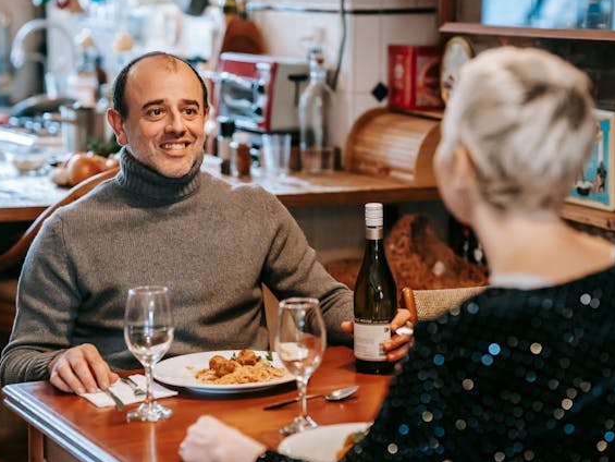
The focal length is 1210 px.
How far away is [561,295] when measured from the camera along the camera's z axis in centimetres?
138

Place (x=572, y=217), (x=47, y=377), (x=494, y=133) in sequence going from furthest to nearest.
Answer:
(x=572, y=217) > (x=47, y=377) > (x=494, y=133)

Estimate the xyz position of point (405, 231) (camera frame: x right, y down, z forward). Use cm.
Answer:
(29, 0, 360)

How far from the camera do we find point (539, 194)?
4.49ft

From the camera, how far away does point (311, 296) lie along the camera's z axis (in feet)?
8.26

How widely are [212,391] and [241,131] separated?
2.43 metres

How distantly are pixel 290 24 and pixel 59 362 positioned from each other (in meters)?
2.56

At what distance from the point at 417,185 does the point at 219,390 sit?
1.78 meters

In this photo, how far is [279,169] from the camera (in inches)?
159

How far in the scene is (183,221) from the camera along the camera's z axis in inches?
97.5

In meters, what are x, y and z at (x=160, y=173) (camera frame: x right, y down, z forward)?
(-0.30, -0.12, 2.44)

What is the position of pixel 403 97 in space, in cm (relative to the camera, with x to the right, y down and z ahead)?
(31, -43, 394)

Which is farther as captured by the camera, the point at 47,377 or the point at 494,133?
the point at 47,377

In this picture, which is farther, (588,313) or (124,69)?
(124,69)

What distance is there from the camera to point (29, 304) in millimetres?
2329

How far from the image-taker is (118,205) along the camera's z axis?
2459 millimetres

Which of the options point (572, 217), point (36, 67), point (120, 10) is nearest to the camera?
point (572, 217)

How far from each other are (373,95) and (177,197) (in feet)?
5.50

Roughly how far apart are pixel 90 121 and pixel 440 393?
364 cm

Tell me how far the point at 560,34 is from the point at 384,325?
123 cm

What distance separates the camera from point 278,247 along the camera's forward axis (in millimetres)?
2558

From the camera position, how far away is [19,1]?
755 centimetres

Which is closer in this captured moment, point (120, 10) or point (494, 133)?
point (494, 133)
